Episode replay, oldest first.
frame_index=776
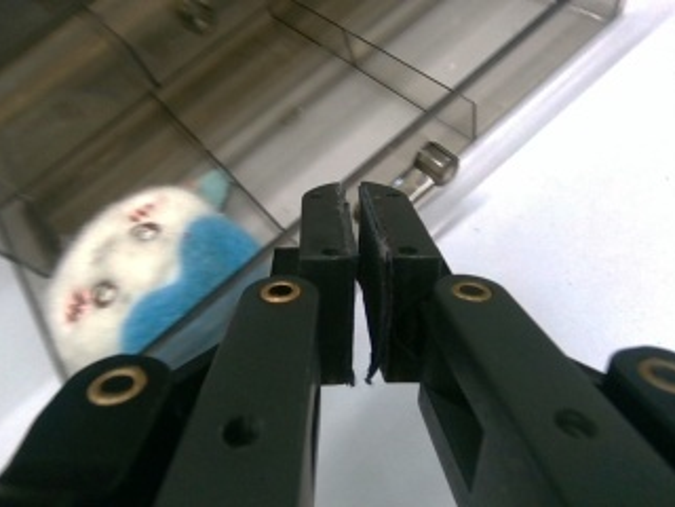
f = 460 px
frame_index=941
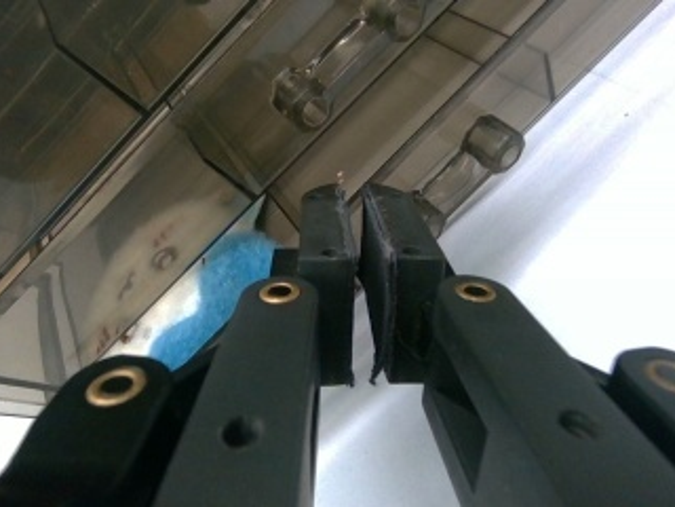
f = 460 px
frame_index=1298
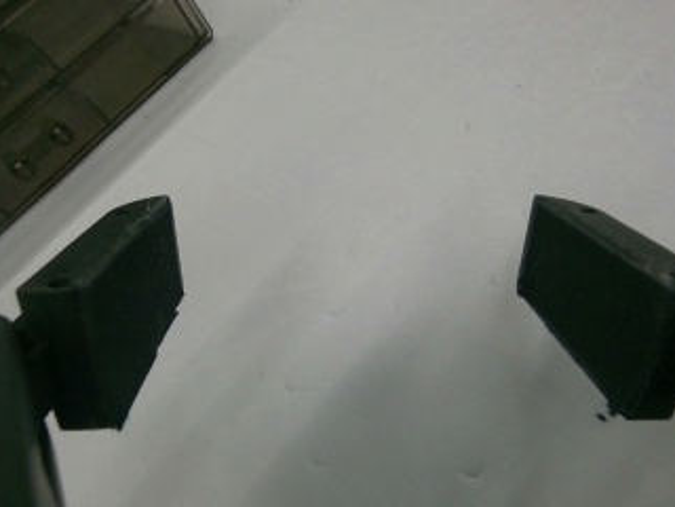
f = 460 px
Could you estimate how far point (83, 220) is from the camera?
about 8.3 inches
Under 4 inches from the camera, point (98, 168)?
nope
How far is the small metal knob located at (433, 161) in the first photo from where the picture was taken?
about 5.4 inches
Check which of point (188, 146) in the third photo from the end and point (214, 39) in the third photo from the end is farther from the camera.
point (188, 146) in the third photo from the end
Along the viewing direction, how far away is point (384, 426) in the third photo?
about 4.4 inches
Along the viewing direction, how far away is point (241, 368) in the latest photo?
about 5.3 inches
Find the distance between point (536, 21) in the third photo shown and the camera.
about 6.8 inches
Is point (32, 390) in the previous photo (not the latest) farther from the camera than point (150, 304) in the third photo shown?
yep
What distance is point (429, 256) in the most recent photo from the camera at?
about 5.3 inches
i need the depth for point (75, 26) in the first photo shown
about 5.4 inches
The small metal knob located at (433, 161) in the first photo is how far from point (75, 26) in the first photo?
about 4.6 inches
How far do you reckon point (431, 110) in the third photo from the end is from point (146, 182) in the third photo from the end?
about 4.8 inches
